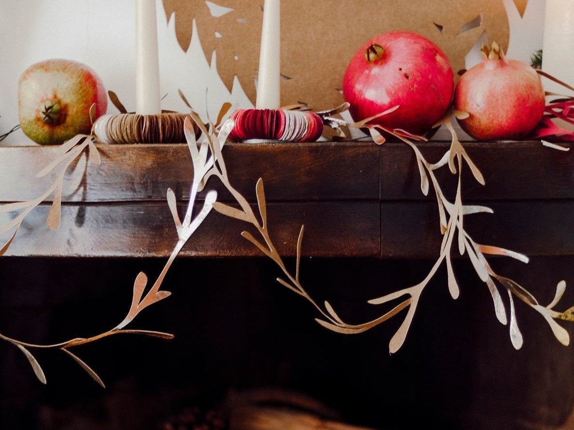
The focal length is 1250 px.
I'd like to know how much farther point (442, 415) is than the red pomegranate at (399, 81) from where the camera is. Tell me briefly. Close to 35cm.
Tell me how far into the scene point (136, 427) sits, measured from the camera. Tell me briefly. Looks like 136cm.
what depth is point (121, 158) at
Answer in a sentence. Point (121, 158) sits about 97cm away.
